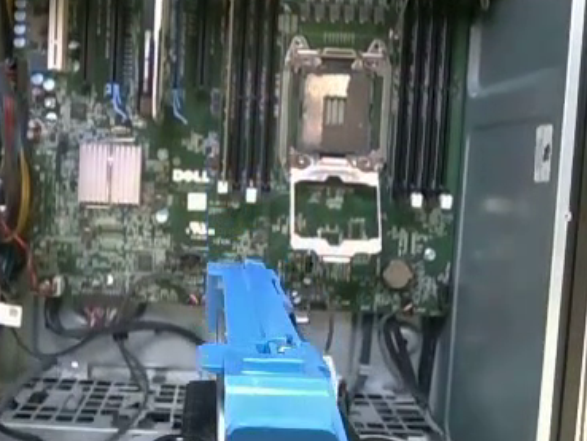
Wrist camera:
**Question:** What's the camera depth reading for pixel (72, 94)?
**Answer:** Approx. 43 centimeters

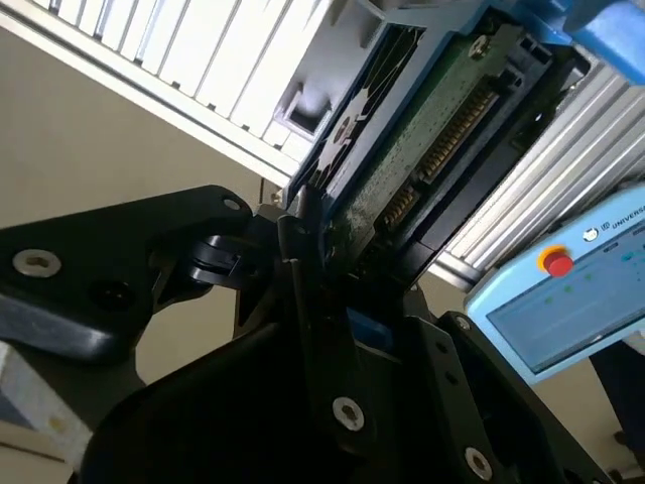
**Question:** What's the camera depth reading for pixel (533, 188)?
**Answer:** Approx. 47 centimeters

